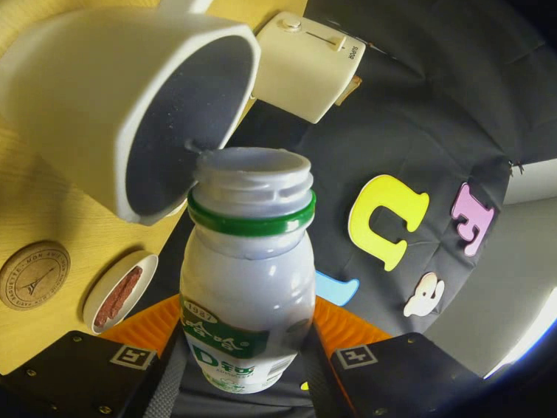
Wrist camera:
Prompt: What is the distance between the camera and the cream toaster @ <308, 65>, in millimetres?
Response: Somewhere near 361 mm.

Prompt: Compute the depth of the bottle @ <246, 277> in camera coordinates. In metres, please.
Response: Somewhere near 0.079 m.

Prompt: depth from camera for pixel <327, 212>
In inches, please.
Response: 31.5 in from the camera.

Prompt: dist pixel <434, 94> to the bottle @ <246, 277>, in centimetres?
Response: That's roughly 140.6 cm.

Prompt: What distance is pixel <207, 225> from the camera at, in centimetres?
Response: Its depth is about 7.5 cm.

